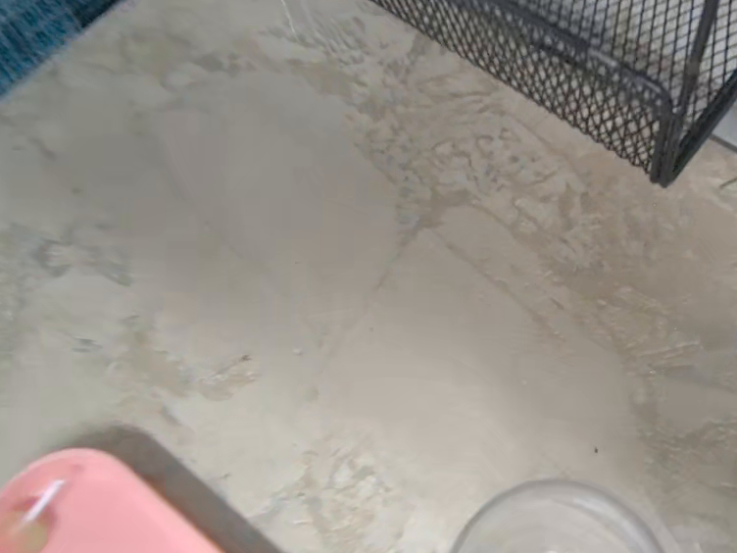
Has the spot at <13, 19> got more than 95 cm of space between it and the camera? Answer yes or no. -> no
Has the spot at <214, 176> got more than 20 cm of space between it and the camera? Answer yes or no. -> yes
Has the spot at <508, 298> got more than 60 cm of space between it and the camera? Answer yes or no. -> no
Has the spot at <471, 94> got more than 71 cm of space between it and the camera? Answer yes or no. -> no
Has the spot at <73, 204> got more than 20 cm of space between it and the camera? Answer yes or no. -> yes
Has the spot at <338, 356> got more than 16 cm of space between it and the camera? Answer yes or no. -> yes
